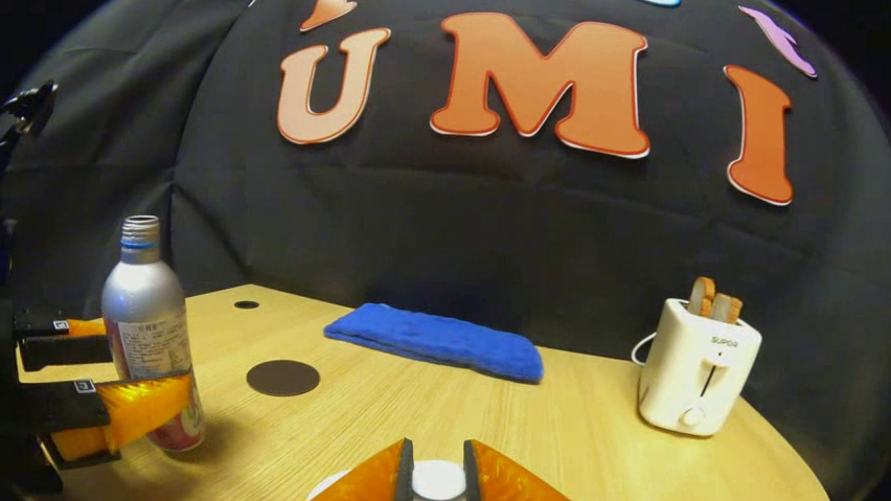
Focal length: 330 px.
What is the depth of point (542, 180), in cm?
49.1
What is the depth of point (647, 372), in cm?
42.0
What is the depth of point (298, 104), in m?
0.569
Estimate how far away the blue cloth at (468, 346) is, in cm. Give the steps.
Actual size ≈ 35.7 cm
Endpoints: (339, 318), (541, 362)
Size in pixels = sqrt((541 - 339)^2 + (362 - 318)^2) = 207 px
Depth = focal length * actual size / size in pixels = 330 * 35.7 / 207 = 56.9 cm
